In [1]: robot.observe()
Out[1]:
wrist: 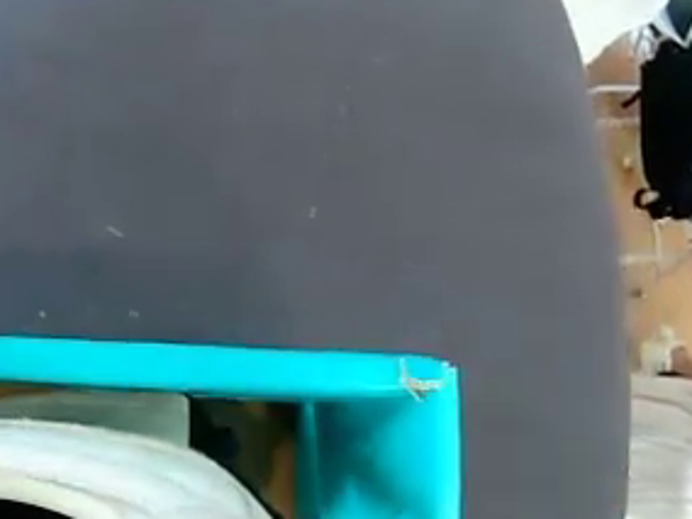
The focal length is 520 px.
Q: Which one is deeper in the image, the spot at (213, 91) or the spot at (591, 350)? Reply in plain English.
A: The spot at (591, 350) is further away.
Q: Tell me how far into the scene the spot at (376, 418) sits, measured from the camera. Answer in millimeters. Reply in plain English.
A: Roughly 138 millimetres from the viewpoint.
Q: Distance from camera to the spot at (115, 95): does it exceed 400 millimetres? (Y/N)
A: N
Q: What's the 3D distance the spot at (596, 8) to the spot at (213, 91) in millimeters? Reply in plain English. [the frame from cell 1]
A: Somewhere around 908 millimetres.
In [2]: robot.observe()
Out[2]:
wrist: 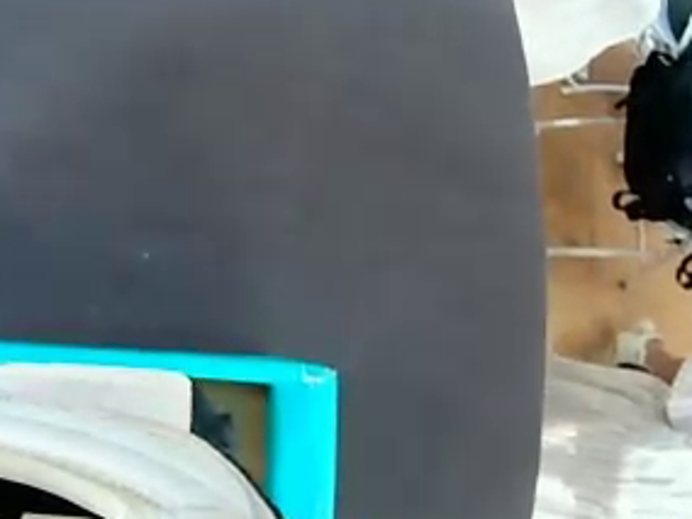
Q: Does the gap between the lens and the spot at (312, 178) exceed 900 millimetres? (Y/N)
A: N
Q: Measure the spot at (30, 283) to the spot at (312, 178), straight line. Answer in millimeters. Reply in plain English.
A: Approximately 216 millimetres.
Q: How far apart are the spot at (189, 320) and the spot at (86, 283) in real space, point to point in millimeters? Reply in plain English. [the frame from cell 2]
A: It's about 76 millimetres.
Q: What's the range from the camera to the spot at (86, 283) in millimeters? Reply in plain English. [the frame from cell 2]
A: Estimated at 317 millimetres.
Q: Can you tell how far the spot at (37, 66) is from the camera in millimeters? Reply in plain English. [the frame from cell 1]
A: 237 millimetres.
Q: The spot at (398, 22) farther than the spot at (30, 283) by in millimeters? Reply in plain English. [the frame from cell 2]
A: The gap is 127 millimetres.
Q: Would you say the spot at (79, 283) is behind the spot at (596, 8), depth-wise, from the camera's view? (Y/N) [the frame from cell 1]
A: N
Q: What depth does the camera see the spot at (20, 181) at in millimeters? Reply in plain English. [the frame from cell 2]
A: Around 313 millimetres.
